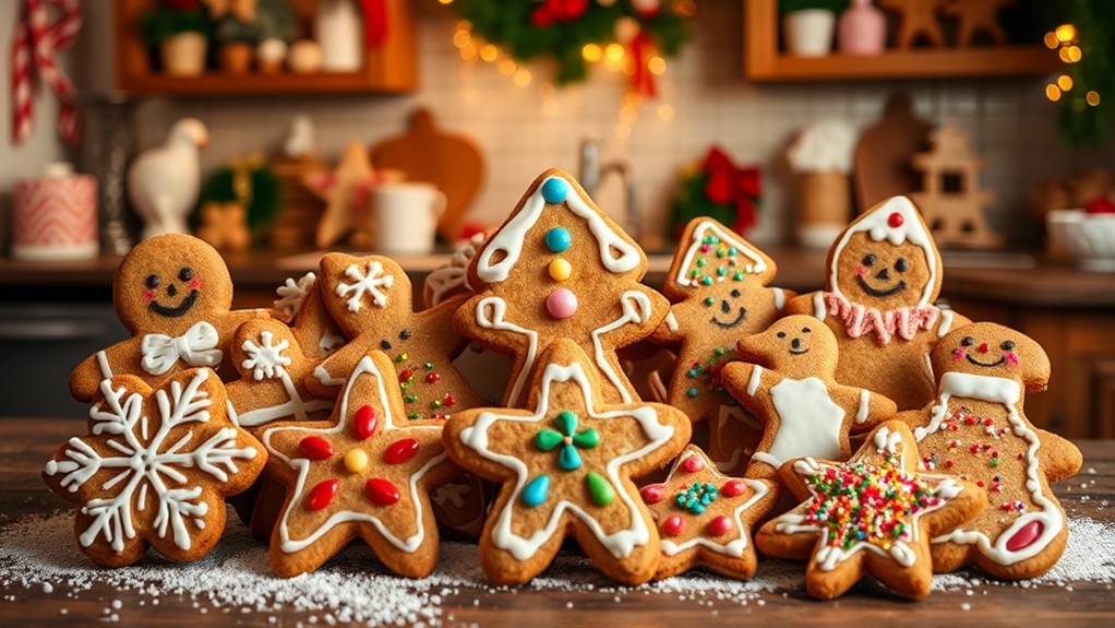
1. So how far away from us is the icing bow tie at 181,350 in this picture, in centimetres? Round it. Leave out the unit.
78
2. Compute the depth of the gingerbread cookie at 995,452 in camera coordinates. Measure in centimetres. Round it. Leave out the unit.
74
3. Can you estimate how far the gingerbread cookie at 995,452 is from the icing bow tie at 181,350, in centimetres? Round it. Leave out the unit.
36
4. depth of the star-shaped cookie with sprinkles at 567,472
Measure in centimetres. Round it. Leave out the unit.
72
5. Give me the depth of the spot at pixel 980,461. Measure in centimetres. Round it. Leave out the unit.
74
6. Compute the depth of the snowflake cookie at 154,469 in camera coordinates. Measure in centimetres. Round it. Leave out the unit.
74
